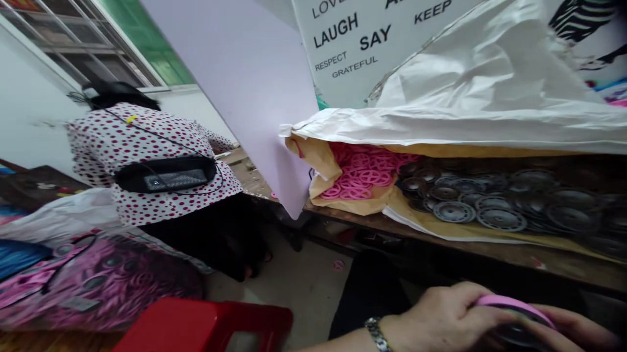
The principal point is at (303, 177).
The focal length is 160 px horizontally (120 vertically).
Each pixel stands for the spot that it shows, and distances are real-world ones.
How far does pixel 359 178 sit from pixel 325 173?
0.156 metres

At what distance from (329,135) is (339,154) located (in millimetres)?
294

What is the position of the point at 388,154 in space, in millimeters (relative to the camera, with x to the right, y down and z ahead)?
(299, -110, 551)

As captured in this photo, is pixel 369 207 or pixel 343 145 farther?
pixel 343 145

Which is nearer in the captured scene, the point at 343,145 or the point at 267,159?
the point at 267,159

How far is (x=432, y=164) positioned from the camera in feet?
1.456

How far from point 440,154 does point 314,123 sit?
0.292 metres

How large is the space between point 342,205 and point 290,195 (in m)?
0.145

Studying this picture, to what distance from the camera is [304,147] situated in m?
0.408

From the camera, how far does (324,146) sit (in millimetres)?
437

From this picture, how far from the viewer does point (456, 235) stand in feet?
0.977

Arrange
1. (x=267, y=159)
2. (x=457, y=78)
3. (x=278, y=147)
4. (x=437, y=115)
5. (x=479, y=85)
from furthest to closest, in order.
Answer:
(x=457, y=78) → (x=479, y=85) → (x=278, y=147) → (x=267, y=159) → (x=437, y=115)

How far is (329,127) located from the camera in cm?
33.3

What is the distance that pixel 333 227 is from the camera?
1046mm

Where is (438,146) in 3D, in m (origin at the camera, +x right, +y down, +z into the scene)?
(0.282, -0.087, 0.326)

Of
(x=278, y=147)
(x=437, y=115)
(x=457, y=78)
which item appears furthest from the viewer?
(x=457, y=78)

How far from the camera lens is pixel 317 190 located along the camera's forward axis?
1.599ft

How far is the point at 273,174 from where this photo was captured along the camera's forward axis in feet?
1.158

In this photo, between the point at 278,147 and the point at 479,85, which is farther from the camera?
the point at 479,85

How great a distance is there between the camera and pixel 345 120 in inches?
13.48

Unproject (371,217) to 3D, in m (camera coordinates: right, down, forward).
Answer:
(0.171, 0.135, 0.398)

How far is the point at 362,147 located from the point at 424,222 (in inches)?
15.32

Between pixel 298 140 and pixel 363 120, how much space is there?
6.20 inches
